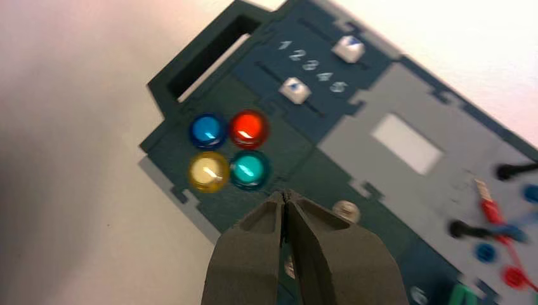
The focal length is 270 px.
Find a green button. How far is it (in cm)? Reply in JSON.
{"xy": [250, 169], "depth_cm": 20.7}
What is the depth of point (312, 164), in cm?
21.2
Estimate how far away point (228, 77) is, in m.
0.232
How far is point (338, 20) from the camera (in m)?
0.236
